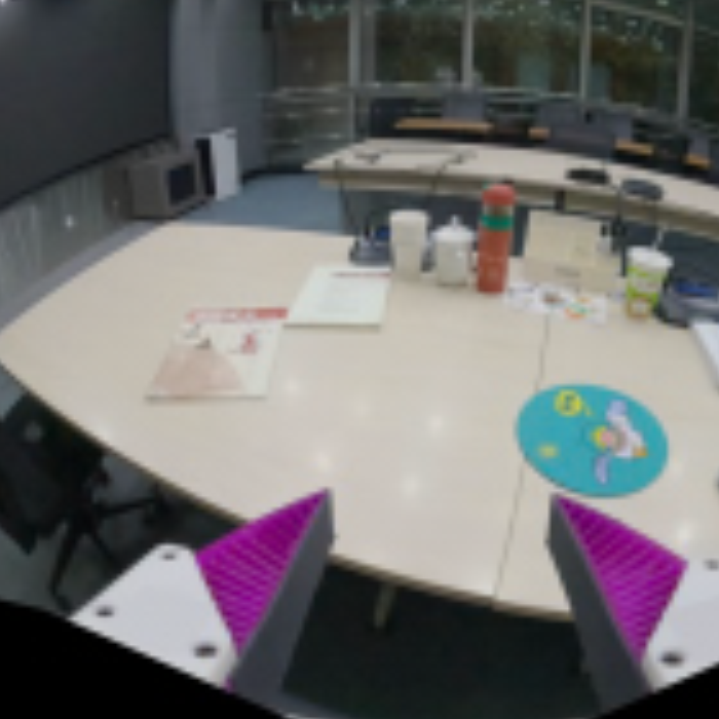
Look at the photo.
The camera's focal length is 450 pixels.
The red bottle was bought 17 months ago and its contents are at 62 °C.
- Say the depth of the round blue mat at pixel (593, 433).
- In this image, the depth of the round blue mat at pixel (593, 433) is roughly 0.55 m.
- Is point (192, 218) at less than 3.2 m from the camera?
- Nope
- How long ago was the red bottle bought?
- 17 months ago
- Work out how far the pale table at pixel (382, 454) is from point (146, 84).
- The direct distance between the pale table at pixel (382, 454) and point (146, 84) works out to 4.90 m.
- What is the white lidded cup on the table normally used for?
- Holding a drink
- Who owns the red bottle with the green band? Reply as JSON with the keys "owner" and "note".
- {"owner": null, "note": "The photo can't show who owns the bottle."}
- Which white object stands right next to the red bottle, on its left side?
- The white lidded cup
